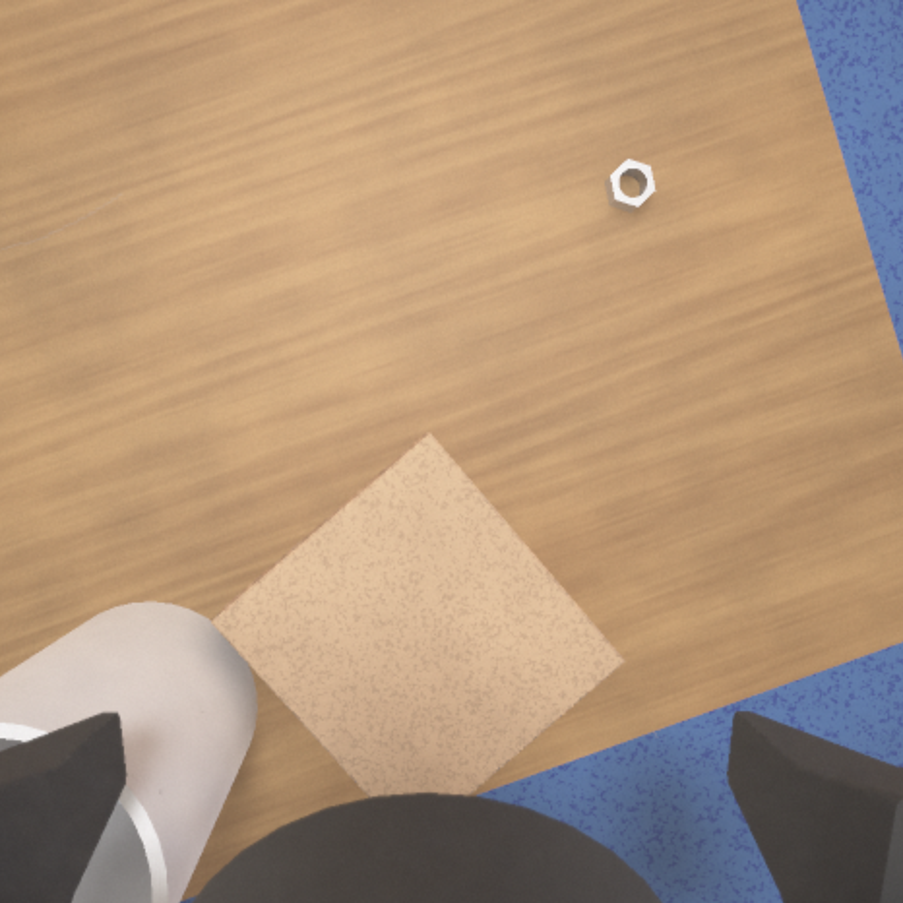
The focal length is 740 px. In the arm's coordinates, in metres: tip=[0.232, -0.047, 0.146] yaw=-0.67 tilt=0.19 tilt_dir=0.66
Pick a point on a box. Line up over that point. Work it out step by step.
Box: at (417, 632)
Going straight down, the gripper lands at: (413, 622)
Gap right in the picture: about 0.001 m
Gap up in the picture: about -0.003 m
Picture right, in the arm's axes = (cos(yaw), sin(yaw)) = (cos(-0.67), sin(-0.67)) = (0.784, -0.621)
Picture up, in the arm's axes = (-sin(yaw), cos(yaw)) = (0.621, 0.784)
Move = gap right * picture right + gap up * picture up = 0.001 * (0.784, -0.621) + (-0.003) * (0.621, 0.784) = (-0.001, -0.003) m
Goal = tip + move = (0.232, -0.047) + (-0.001, -0.003) = (0.231, -0.050) m
Length of the move = sqrt((-0.001)^2 + (-0.003)^2) = 0.003 m
Lined up already (within 0.02 m)? 0.003 < 0.02, so yes
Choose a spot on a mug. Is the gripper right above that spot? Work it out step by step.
Mug: at (165, 737)
Going straight down, the gripper lands at: (413, 622)
Gap right in the picture: about -0.057 m
Gap up in the picture: about -0.012 m
Picture right, in the arm's axes = (cos(yaw), sin(yaw)) = (cos(-0.67), sin(-0.67)) = (0.784, -0.621)
Picture up, in the arm's axes = (-sin(yaw), cos(yaw)) = (0.621, 0.784)
Move = gap right * picture right + gap up * picture up = -0.057 * (0.784, -0.621) + (-0.012) * (0.621, 0.784) = (-0.052, 0.026) m
Goal = tip + move = (0.232, -0.047) + (-0.052, 0.026) = (0.180, -0.021) m
Length of the move = sqrt((-0.052)^2 + 0.026^2) = 0.058 m
Lined up (within 0.02 m)? 0.058 >= 0.02, so no
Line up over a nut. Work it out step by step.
Nut: at (642, 179)
Going straight down, the gripper lands at: (413, 622)
Gap right in the picture: about 0.073 m
Gap up in the picture: about 0.133 m
Picture right, in the arm's axes = (cos(yaw), sin(yaw)) = (cos(-0.67), sin(-0.67)) = (0.784, -0.621)
Picture up, in the arm's axes = (-sin(yaw), cos(yaw)) = (0.621, 0.784)
Move = gap right * picture right + gap up * picture up = 0.073 * (0.784, -0.621) + 0.133 * (0.621, 0.784) = (0.140, 0.059) m
Goal = tip + move = (0.232, -0.047) + (0.140, 0.059) = (0.372, 0.012) m
Length of the move = sqrt(0.140^2 + 0.059^2) = 0.152 m
Lined up already (within 0.02 m)? 0.152 >= 0.02, so no
